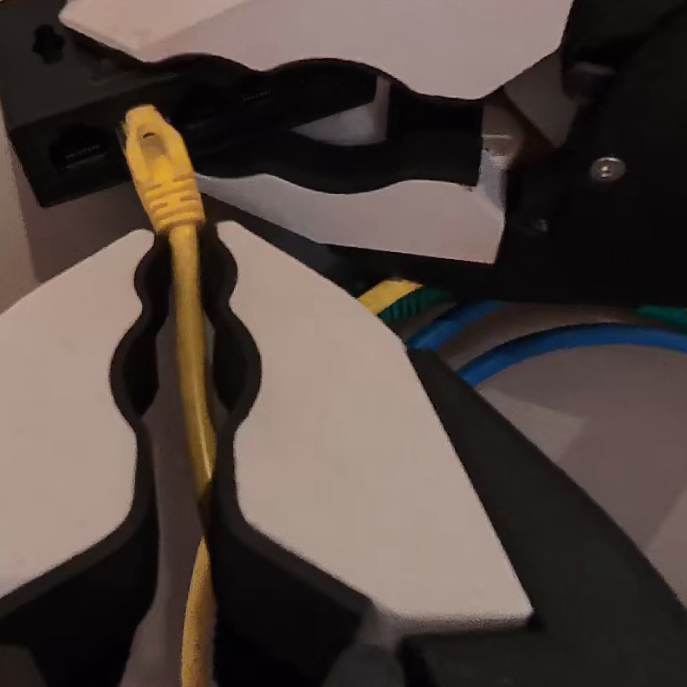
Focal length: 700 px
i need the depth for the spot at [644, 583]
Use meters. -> 0.08 m.
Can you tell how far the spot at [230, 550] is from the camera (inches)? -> 3 in.
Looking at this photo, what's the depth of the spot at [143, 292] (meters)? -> 0.10 m.
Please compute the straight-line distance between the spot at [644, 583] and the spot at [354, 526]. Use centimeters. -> 3 cm.
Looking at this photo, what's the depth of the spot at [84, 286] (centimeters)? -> 10 cm.
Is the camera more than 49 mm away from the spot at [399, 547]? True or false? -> True.
